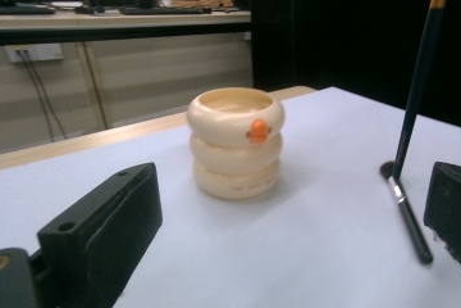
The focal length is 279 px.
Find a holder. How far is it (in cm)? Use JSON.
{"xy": [236, 140], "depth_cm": 25.8}
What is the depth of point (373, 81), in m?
1.127
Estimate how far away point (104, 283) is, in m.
0.062
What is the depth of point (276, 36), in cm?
141.1
